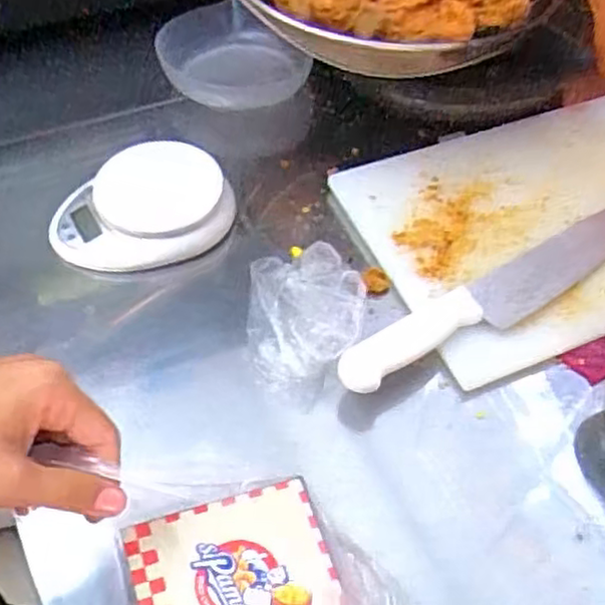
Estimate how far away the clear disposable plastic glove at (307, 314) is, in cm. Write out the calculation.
Opposite edges: (310, 245), (310, 406)
True size ~ 12.9 cm
Apparent size = 406 - 245 = 161 px
Focal length ~ 700 px
Depth = focal length * true size / apparent size = 700 * 12.9 / 161 = 56.1 cm
